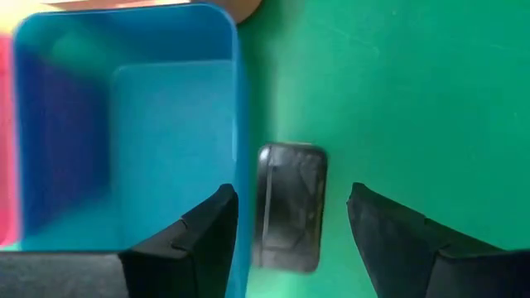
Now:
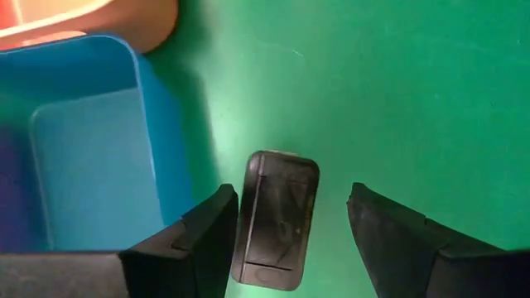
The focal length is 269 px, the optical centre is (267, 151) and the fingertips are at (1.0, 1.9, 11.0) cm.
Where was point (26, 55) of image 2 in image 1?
[126, 15]
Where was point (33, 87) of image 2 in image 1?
[124, 46]
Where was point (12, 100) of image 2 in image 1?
[103, 56]
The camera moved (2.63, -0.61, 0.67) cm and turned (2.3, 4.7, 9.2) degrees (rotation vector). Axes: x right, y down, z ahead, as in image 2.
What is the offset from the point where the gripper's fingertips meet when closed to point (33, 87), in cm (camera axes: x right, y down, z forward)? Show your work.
Match in image 1: (124, 46)
Lens distortion: small
Without the rotation = (124, 46) rotated by (-2.3, -4.7, -9.2) degrees = (82, 80)
Shift in x = 82 − 33 = 49 px
Pixels from centre = 82 − 267 = -185 px
Depth = (focal length × move right − pixels from centre × move ahead) / shift = (269 × 2.63 − (-185) × 0.67) / 49 = (707.47 − (-123.95)) / 49 = 831.42 / 49 = 17.0 cm
Right of the camera ≈ -15.0 cm
Down from the camera ≈ -4.1 cm
From the fingertips = (right, down, depth) − fingertips = (-15.0, -4.1, 17.0) − (1.0, 1.9, 11.0) = (-16.0, -6.0, 6.0) cm
Between the fingers? no
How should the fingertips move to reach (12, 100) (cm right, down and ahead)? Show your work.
Match in image 1: (103, 56)
Lens distortion: small
Without the rotation = (103, 56) rotated by (-2.3, -4.7, -9.2) degrees = (60, 93)
Shift in x = 60 − 12 = 48 px
Pixels from centre = 60 − 267 = -207 px
Depth = (focal length × move right − pixels from centre × move ahead) / shift = (269 × 2.63 − (-207) × 0.67) / 48 = (707.47 − (-138.69)) / 48 = 846.16 / 48 = 17.6 cm
Right of the camera ≈ -16.9 cm
Down from the camera ≈ -3.4 cm
From the fingertips = (right, down, depth) − fingertips = (-16.9, -3.4, 17.6) − (1.0, 1.9, 11.0) = (-17.9, -5.3, 6.6) cm
Between the fingers? no
